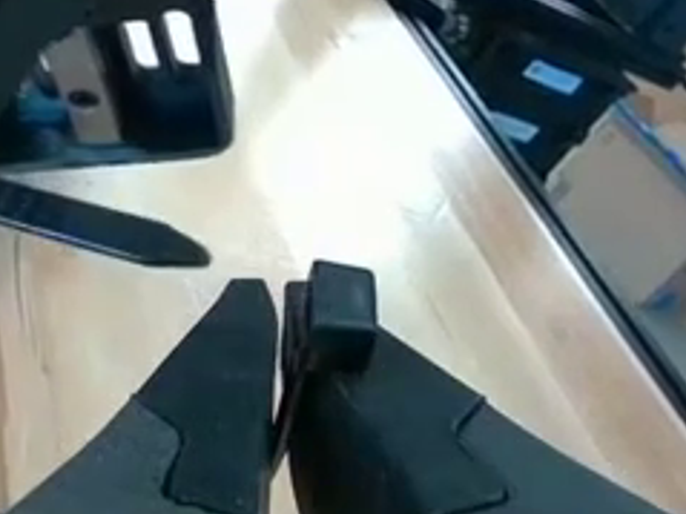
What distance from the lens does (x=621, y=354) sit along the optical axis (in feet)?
1.124

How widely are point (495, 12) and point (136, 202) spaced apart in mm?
404

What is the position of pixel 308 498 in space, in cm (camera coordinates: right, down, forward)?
(-0.4, 2.2, 9.0)

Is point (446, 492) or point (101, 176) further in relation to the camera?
point (101, 176)

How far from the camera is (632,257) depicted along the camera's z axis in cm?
226.7

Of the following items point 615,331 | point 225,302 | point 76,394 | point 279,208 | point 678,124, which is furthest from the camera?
point 678,124

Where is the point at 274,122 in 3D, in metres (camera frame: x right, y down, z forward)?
(-0.025, -0.048, 0.326)

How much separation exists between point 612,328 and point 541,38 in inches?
12.31

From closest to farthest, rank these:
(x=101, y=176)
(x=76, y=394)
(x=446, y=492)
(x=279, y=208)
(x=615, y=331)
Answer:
(x=446, y=492)
(x=76, y=394)
(x=101, y=176)
(x=279, y=208)
(x=615, y=331)

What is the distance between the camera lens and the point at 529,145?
2.211 ft

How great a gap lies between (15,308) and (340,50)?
24.5 centimetres

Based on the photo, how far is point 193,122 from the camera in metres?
0.174

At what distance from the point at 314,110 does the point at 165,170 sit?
98 mm

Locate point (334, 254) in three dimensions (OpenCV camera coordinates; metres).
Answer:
(-0.003, -0.001, 0.285)

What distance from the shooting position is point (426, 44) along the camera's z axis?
1.562 feet

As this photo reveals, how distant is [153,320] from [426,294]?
0.106 metres

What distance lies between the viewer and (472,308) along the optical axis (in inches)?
12.17

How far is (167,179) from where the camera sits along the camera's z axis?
263mm

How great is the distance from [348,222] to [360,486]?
23.3 centimetres

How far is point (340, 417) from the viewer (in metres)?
0.078

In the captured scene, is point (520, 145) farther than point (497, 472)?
Yes

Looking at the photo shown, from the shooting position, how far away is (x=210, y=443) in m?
0.067

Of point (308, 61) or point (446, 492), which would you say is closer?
point (446, 492)
